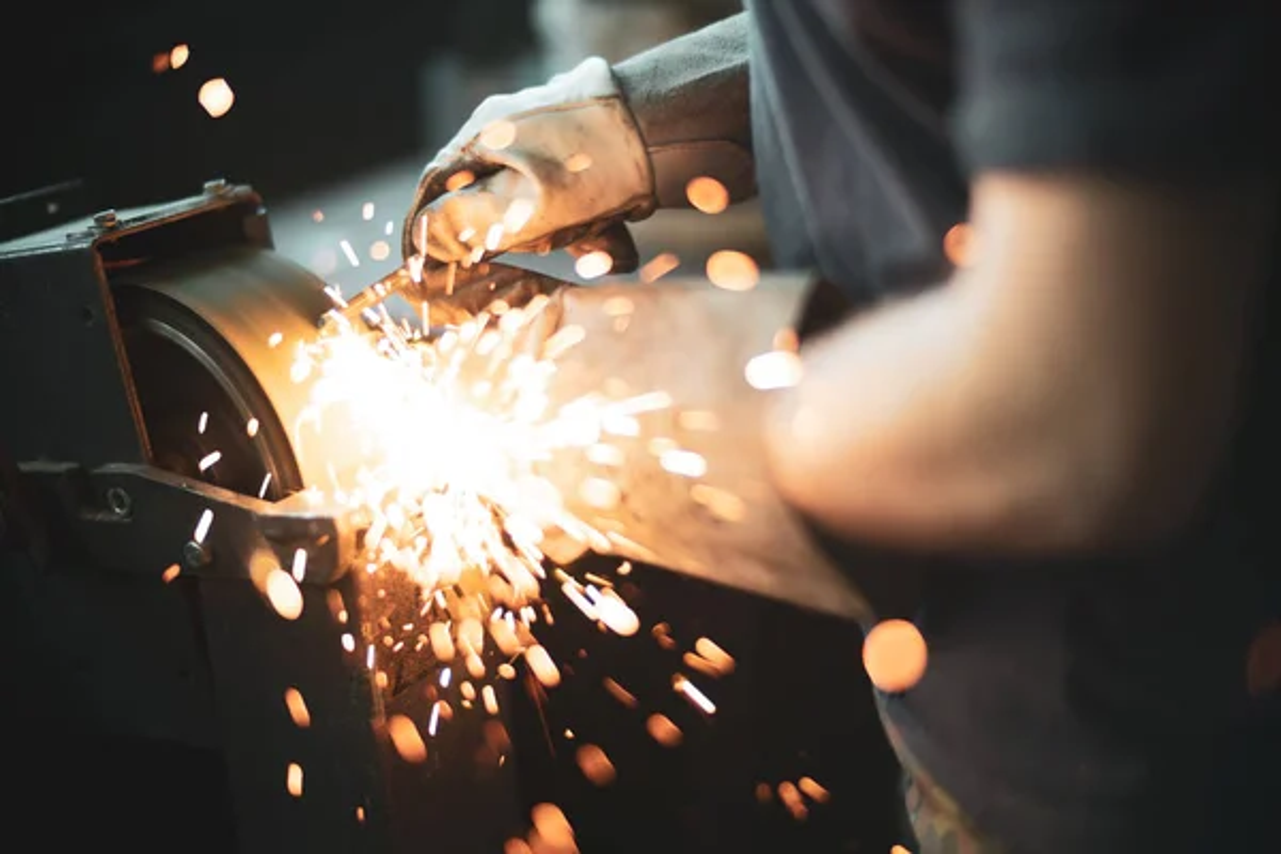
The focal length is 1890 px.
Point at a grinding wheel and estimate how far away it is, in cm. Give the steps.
Position in the image: (223, 366)
Opposite edges: (199, 257), (250, 494)
Size in pixels = sqrt((250 - 199)**2 + (494 - 257)**2) = 242 px
Actual size ~ 12.2 cm
Distance = focal length * actual size / size in pixels = 1890 * 12.2 / 242 = 95.3 cm
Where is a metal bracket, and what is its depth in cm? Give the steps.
Position in the image: (182, 524)
Opposite edges: (28, 498), (353, 549)
Size in pixels = sqrt((353 - 28)**2 + (549 - 498)**2) = 329 px
Actual size ~ 16.2 cm
Distance = focal length * actual size / size in pixels = 1890 * 16.2 / 329 = 93.1 cm
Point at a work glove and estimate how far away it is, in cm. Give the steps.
Position in the image: (677, 434)
Opposite edges: (592, 289), (767, 596)
Size in pixels = sqrt((767 - 592)**2 + (596 - 289)**2) = 353 px
Actual size ~ 15.6 cm
Distance = focal length * actual size / size in pixels = 1890 * 15.6 / 353 = 83.5 cm
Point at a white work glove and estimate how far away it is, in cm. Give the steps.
Position in the image: (536, 176)
Opposite edges: (404, 233), (639, 133)
Size in pixels = sqrt((639 - 404)**2 + (233 - 133)**2) = 255 px
Actual size ~ 12.9 cm
Distance = focal length * actual size / size in pixels = 1890 * 12.9 / 255 = 95.6 cm
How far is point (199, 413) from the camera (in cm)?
97.2
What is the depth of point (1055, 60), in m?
0.639
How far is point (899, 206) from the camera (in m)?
0.765
